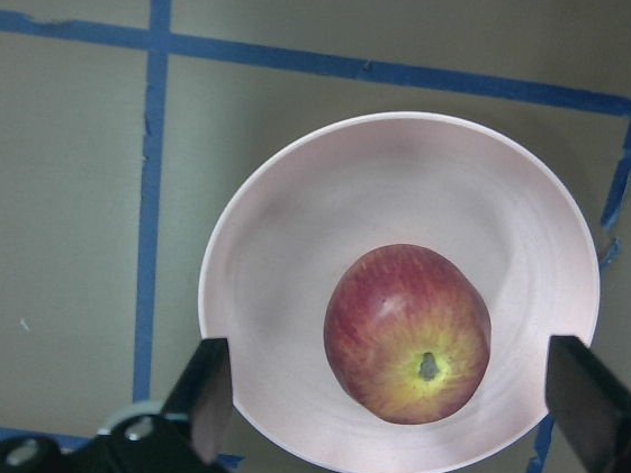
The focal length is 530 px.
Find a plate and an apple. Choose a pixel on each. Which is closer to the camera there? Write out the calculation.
Plate: at (438, 182), depth ≈ 26.2 cm
Apple: at (405, 317), depth ≈ 21.1 cm
Compare the depths: 21.1 < 26.2
Answer: apple
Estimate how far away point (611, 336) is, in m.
0.292
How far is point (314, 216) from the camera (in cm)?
26.8
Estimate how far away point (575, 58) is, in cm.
25.1
